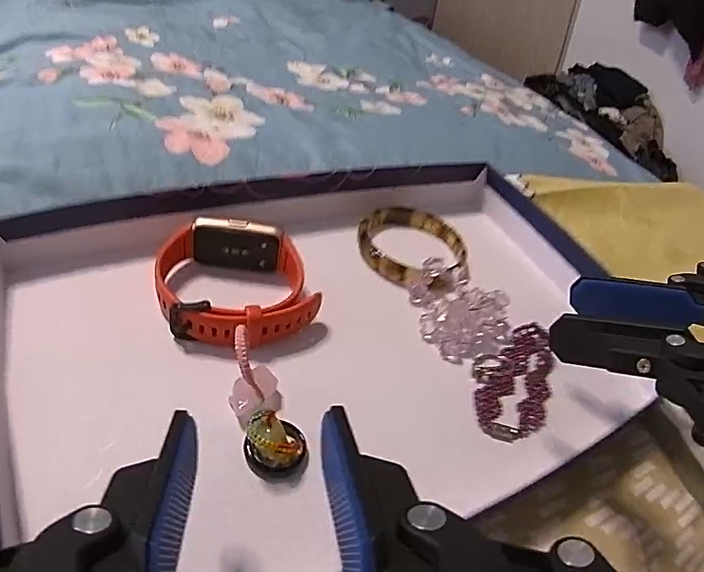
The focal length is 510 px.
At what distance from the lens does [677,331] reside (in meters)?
0.15

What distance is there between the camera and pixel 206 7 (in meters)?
1.04

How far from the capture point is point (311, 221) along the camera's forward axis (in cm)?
27.5

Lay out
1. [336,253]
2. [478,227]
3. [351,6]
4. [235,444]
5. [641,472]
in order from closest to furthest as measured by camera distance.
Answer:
[235,444] → [641,472] → [336,253] → [478,227] → [351,6]

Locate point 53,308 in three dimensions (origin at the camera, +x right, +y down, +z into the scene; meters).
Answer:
(-0.131, 0.010, 0.195)

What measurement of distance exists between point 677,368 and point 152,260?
22.6cm

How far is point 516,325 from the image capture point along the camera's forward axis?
0.835 feet

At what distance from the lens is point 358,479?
0.302 feet

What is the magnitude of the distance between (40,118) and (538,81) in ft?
5.62

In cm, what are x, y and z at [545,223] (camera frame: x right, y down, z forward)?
(11.9, -3.8, 29.2)

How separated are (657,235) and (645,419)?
8.91 inches

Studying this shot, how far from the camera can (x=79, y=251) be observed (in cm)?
21.5

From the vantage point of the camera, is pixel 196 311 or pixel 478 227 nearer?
pixel 196 311

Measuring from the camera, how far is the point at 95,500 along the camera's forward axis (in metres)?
0.14

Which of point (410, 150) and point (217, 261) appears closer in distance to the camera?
point (217, 261)

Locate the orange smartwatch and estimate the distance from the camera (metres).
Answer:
[231,280], 0.233 metres

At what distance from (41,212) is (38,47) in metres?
0.56

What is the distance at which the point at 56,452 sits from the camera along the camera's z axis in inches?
5.85
